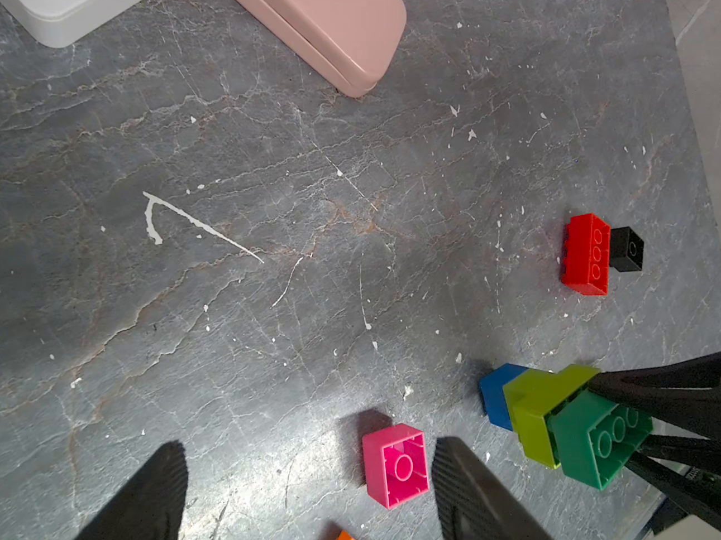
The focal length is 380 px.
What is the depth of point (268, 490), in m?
0.195
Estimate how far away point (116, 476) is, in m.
0.165
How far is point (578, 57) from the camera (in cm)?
40.3
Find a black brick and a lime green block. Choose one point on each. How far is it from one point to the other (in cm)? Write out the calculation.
Black brick: pixel (627, 249), depth: about 36.0 cm
Lime green block: pixel (535, 417), depth: about 21.6 cm
Gap across the image: about 19.8 cm
Depth gap = 36.0 - 21.6 = 14.4 cm
Straight-line distance = sqrt(gap across the image^2 + depth gap^2) = sqrt(19.8^2 + 14.4^2) = 24.5 cm
